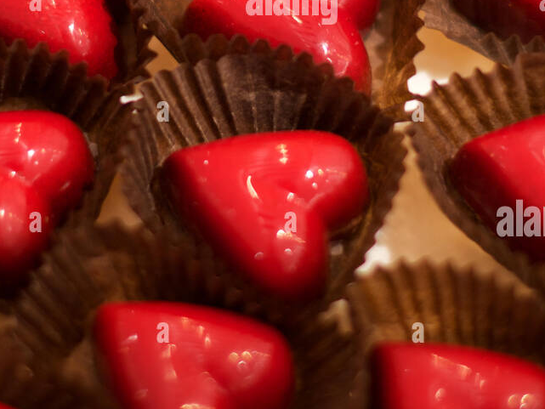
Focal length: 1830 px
depth from camera for the pleated cupcake wrapper at (x=166, y=281)
Answer in a sentence.
Answer:
I'd estimate 0.246 meters.
Check whether the distance from the camera to the heart-shaped dessert at (x=269, y=202) is below 0.4 meters.
Answer:
Yes
Distance of the spot at (x=114, y=254) from the lens? Tell me briefly.
Answer:
Around 0.244 meters.
Please report the distance between the lens and the spot at (x=269, y=360). Tell me briefly.
Answer:
0.240 meters, roughly.
